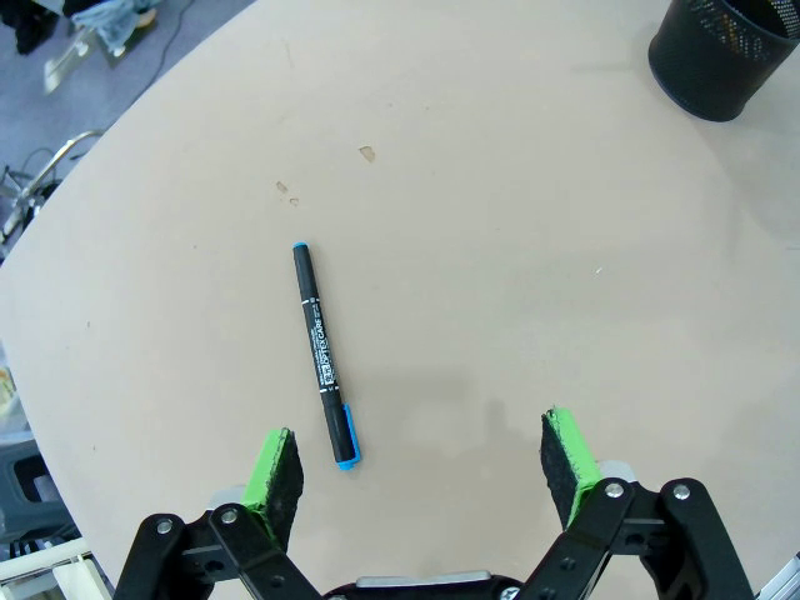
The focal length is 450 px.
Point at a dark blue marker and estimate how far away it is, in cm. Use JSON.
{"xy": [321, 356], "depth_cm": 24.8}
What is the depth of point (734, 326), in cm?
21.8
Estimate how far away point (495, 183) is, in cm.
25.1
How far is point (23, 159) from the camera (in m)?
1.52
